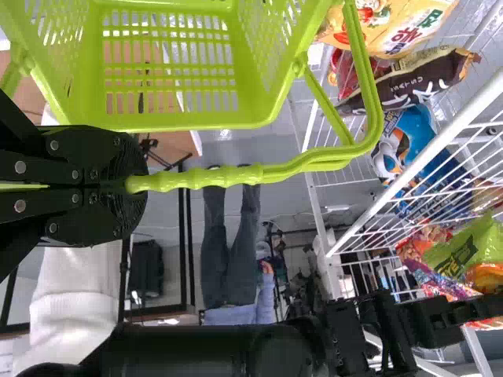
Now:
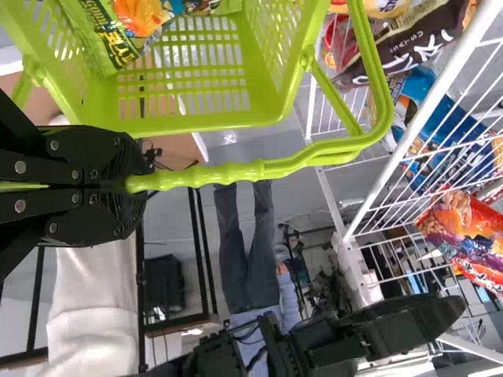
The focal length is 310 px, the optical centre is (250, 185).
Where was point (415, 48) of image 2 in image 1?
[414, 91]
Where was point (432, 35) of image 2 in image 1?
[431, 82]
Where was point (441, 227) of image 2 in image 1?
[417, 255]
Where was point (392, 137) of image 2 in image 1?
[383, 165]
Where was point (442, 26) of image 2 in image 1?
[441, 75]
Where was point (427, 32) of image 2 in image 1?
[426, 79]
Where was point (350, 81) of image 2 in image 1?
[351, 111]
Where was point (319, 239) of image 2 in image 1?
[301, 240]
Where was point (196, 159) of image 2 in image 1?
[189, 152]
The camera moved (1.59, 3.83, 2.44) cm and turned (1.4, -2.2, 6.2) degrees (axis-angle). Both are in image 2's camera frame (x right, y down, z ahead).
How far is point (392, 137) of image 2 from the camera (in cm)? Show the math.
Match in image 1: (383, 165)
Lens distortion: small
Corrected for the turn = (383, 165) rotated by (-1.4, 2.2, -6.2) degrees = (394, 157)
Shift in y = 157 − 137 = 20 px
Pixels from centre = 157 − 185 = -28 px
Depth = (focal length × move down − pixels from centre × move ahead) / shift = (310 × 3.83 − (-28) × 2.44) / 20 = (1187.3 − (-68.32)) / 20 = 1255.62 / 20 = 62.8 cm
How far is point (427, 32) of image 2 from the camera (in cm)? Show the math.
Match in image 1: (426, 79)
Lens distortion: small
Corrected for the turn = (426, 79) rotated by (-1.4, 2.2, -6.2) degrees = (428, 66)
Shift in y = 66 − 32 = 34 px
Pixels from centre = 66 − 185 = -119 px
Depth = (focal length × move down − pixels from centre × move ahead) / shift = (310 × 3.83 − (-119) × 2.44) / 34 = (1187.3 − (-290.36)) / 34 = 1477.66 / 34 = 43.5 cm
